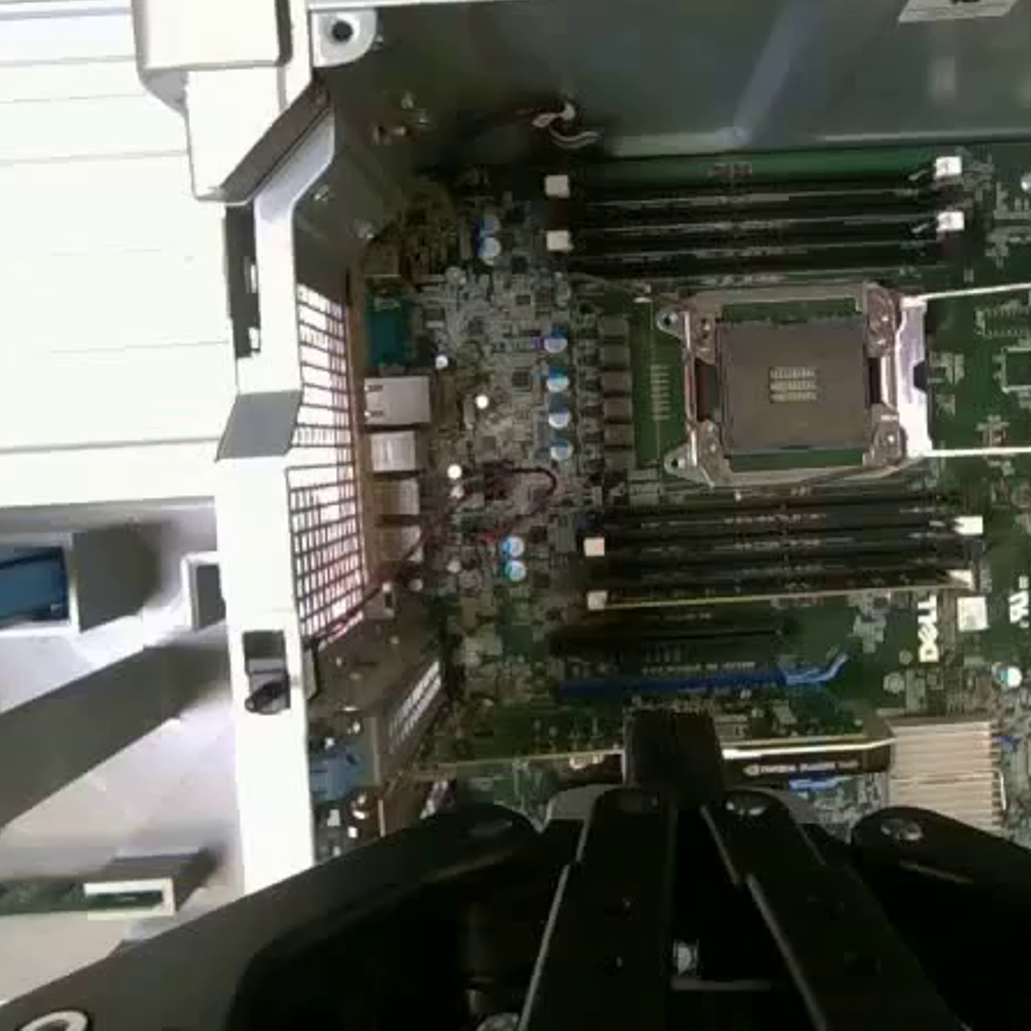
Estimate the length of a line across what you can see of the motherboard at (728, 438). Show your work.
True size ~ 22.8 cm
Opposite edges: (724, 156), (734, 774)
Size in the image = sqrt((734 - 724)**2 + (774 - 156)**2) = 618 px
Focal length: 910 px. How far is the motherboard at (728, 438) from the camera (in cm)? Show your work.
Depth = focal length * true size / size in the image = 910 * 22.8 / 618 = 33.6 cm
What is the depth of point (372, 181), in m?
0.274
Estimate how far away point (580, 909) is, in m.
0.089
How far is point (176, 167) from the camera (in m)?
0.370
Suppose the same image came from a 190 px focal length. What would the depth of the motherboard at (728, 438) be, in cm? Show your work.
Depth = focal length * true size / size in the image = 190 * 22.8 / 618 = 7.0 cm
